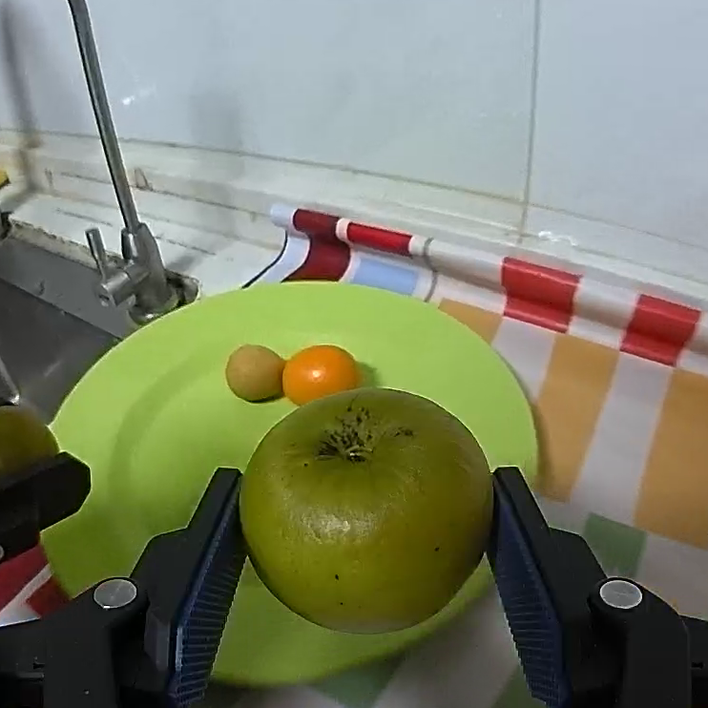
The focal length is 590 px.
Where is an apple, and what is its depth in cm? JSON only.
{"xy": [365, 494], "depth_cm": 9.9}
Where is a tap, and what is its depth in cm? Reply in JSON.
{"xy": [132, 280], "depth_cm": 35.5}
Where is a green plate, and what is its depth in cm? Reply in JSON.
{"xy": [154, 417], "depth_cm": 27.7}
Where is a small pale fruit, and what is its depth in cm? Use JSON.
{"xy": [254, 370], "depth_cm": 27.5}
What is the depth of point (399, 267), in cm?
35.9
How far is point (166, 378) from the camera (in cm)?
29.3
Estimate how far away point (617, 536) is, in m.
0.22
